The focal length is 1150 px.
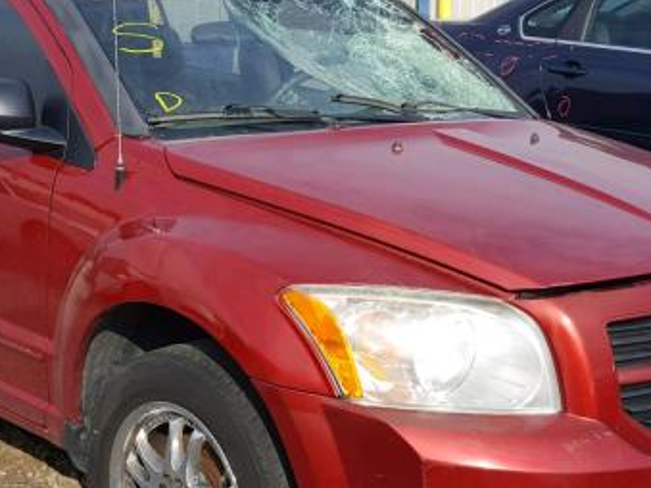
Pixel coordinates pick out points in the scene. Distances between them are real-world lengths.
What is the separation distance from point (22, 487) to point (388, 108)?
5.59 feet

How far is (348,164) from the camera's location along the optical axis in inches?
115

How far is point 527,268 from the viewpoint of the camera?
2405mm

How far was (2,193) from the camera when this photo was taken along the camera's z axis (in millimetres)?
3229

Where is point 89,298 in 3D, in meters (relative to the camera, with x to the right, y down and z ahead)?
(-0.60, 0.14, 2.89)

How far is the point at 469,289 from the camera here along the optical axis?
2.37m

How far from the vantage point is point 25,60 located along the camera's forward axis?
3327 millimetres

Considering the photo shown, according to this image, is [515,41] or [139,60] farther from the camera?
[515,41]

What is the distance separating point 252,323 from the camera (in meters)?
2.45

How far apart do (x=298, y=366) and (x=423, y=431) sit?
292 mm

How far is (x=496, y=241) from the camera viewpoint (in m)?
2.50

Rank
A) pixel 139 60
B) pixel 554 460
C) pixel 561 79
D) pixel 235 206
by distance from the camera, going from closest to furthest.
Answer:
pixel 554 460 < pixel 235 206 < pixel 139 60 < pixel 561 79

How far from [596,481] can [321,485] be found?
0.55 metres

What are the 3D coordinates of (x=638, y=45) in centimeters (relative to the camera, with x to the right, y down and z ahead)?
(169, -108, 632)

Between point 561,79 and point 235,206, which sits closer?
point 235,206

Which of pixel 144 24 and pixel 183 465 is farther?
pixel 144 24

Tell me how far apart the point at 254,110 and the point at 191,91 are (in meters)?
0.19

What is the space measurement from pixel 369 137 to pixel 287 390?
103 centimetres

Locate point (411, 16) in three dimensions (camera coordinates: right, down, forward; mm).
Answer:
(319, -842, 4300)

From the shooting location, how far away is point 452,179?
2.88 meters

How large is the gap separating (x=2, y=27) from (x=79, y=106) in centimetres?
51

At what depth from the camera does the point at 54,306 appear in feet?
10.2

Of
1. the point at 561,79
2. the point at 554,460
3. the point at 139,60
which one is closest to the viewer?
the point at 554,460
